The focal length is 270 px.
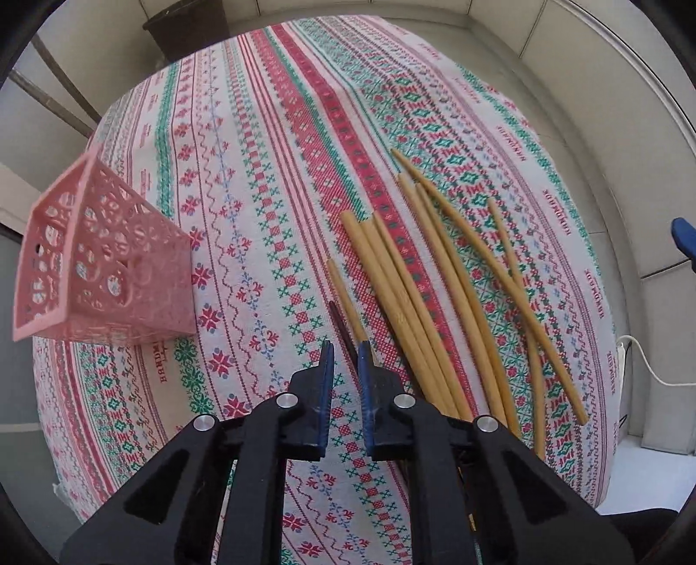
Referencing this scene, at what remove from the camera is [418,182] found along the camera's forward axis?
0.169 meters

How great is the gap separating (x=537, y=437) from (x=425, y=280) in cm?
14.0

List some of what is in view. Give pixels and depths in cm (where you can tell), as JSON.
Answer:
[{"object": "brown bin", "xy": [187, 31]}, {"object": "white cable", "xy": [657, 379]}, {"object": "pink openwork basket", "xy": [108, 260]}, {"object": "patterned tablecloth", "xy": [260, 173], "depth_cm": 17.1}]

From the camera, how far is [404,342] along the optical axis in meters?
0.143

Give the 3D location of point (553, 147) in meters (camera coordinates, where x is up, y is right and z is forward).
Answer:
(0.379, 0.572, 0.509)

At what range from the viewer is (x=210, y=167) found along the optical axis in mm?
174

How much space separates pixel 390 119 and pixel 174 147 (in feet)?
0.612

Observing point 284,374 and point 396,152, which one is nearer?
point 284,374

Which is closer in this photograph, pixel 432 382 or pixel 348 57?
pixel 432 382

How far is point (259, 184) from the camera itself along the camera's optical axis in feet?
0.556

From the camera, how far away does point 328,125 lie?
179 mm

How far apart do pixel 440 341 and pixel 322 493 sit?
0.117 m

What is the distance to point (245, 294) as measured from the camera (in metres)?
0.154

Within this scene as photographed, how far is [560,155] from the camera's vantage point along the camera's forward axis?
0.503 m

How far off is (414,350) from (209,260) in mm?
138

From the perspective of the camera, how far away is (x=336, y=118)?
0.590 ft

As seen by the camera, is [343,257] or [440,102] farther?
[440,102]

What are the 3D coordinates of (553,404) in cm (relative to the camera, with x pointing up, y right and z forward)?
(-8.5, 14.5, 13.4)
